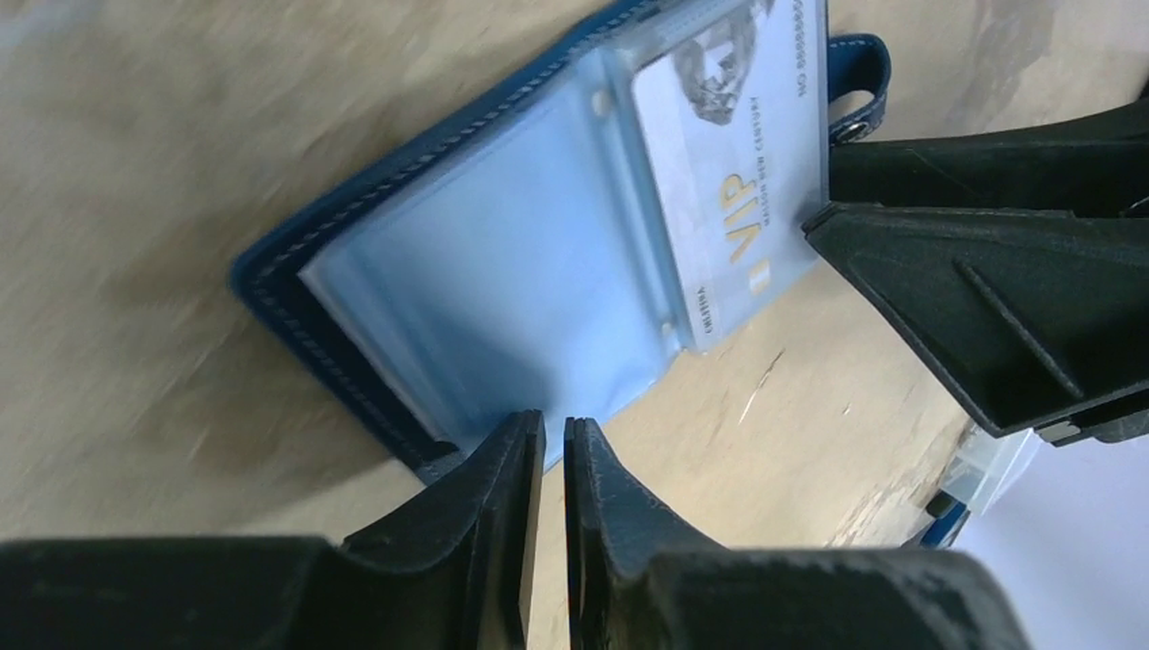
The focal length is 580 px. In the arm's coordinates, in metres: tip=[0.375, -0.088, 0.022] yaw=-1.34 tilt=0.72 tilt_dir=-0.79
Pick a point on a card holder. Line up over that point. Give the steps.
Card holder: pixel (465, 287)
Spot straight below the gripper: (525, 402)
Error right in the picture ≈ -0.019 m
Error up in the picture ≈ 0.042 m
Picture right, in the arm's axes = (cos(yaw), sin(yaw)) = (cos(-1.34), sin(-1.34)) = (0.229, -0.973)
Picture up, in the arm's axes = (-sin(yaw), cos(yaw)) = (0.973, 0.229)
Move = error right × picture right + error up × picture up = -0.019 × (0.229, -0.973) + 0.042 × (0.973, 0.229) = (0.037, 0.028) m
Target = tip + move = (0.375, -0.088) + (0.037, 0.028) = (0.412, -0.060) m
Distance to move = √(0.037² + 0.028²) = 0.046 m
Already lined up (within 0.02 m)? 0.046 ≥ 0.02, so no
